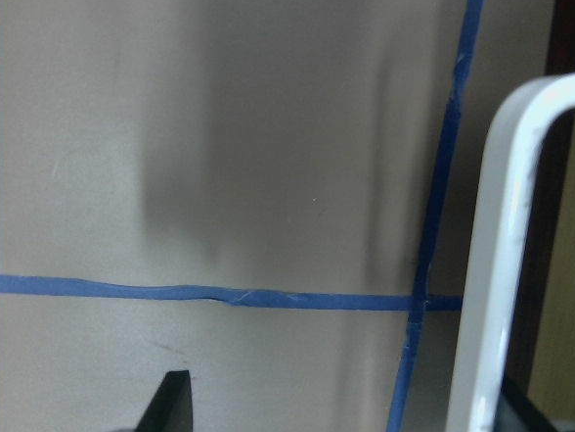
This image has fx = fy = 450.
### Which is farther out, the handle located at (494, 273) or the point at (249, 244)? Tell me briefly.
The point at (249, 244) is more distant.

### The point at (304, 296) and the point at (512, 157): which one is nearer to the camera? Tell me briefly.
The point at (512, 157) is closer to the camera.

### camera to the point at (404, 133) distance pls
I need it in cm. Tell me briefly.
26.1 cm, roughly.

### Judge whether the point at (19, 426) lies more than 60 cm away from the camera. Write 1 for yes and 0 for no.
0

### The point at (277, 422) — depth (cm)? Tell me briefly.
The depth is 29.0 cm.

